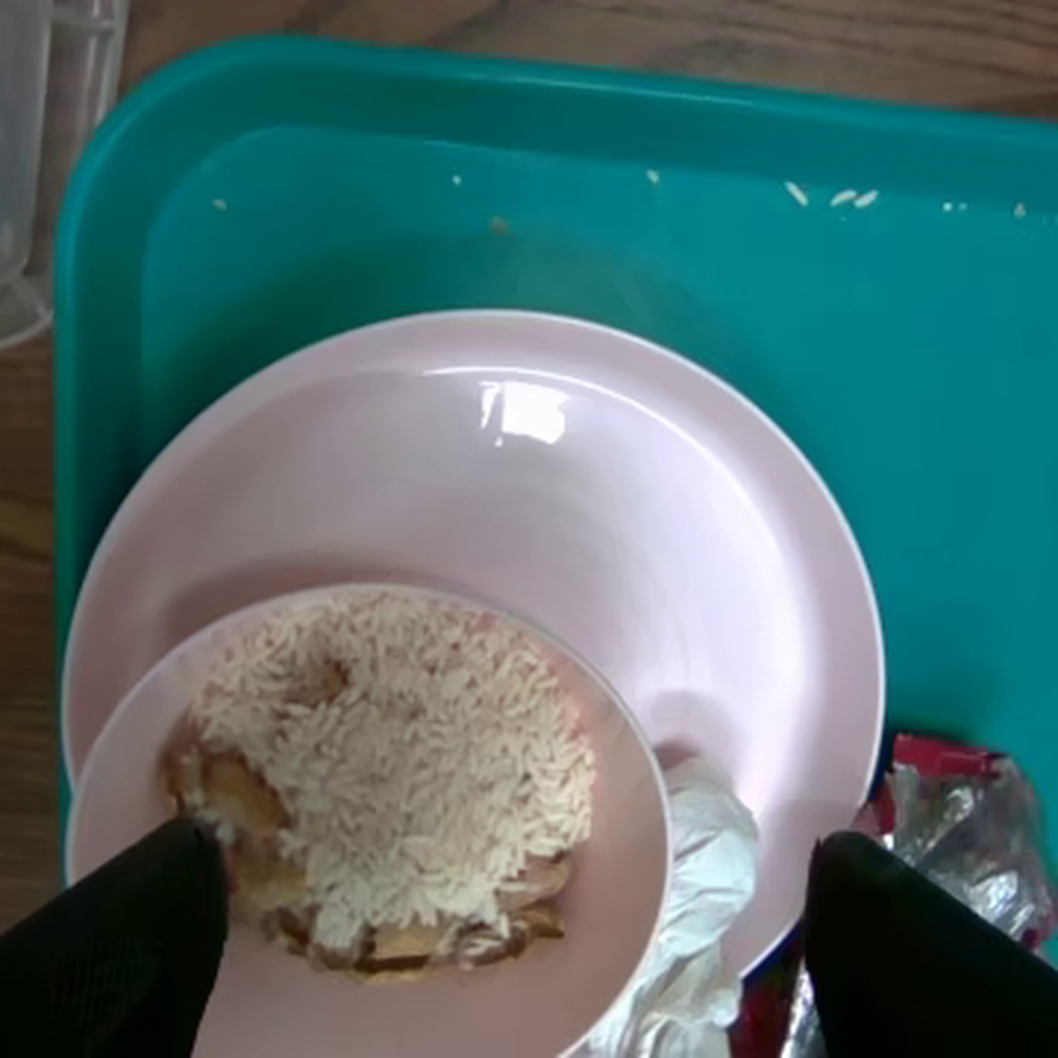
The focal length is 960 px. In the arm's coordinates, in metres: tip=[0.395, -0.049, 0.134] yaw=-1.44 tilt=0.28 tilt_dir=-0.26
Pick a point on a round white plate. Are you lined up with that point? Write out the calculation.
Round white plate: at (501, 456)
Spot straight below the gripper: (454, 563)
Gap right in the image ≈ 0.010 m
Gap up in the image ≈ 0.026 m
Image right, in the arm's axes = (cos(yaw), sin(yaw)) = (cos(-1.44), sin(-1.44)) = (0.130, -0.991)
Image up, in the arm's axes = (-sin(yaw), cos(yaw)) = (0.991, 0.130)
Move = gap right × image right + gap up × image up = 0.010 × (0.130, -0.991) + 0.026 × (0.991, 0.130) = (0.027, -0.007) m
New position = tip + move = (0.395, -0.049) + (0.027, -0.007) = (0.422, -0.056) m
Distance to move = √(0.027² + (-0.007)²) = 0.028 m
Lined up (within 0.02 m)? 0.028 ≥ 0.02, so no
